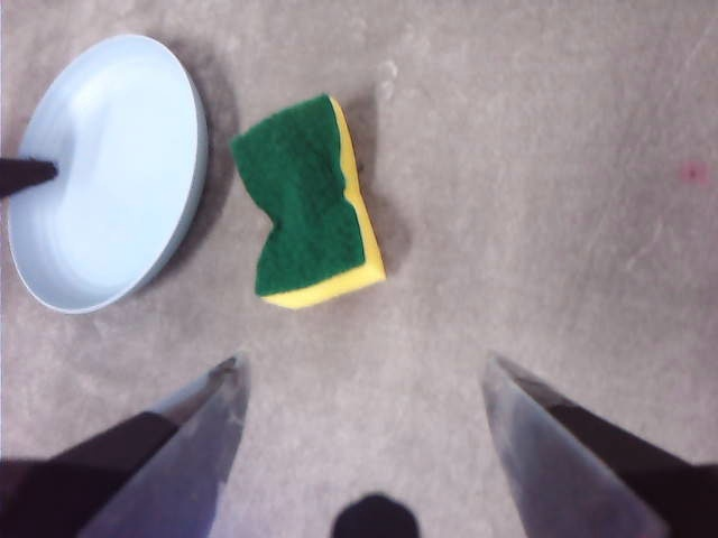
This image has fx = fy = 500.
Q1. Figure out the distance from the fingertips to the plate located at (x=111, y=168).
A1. around 33.0 centimeters

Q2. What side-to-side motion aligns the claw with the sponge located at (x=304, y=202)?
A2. 3.2 centimeters to the left

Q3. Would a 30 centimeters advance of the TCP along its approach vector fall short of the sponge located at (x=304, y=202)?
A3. no

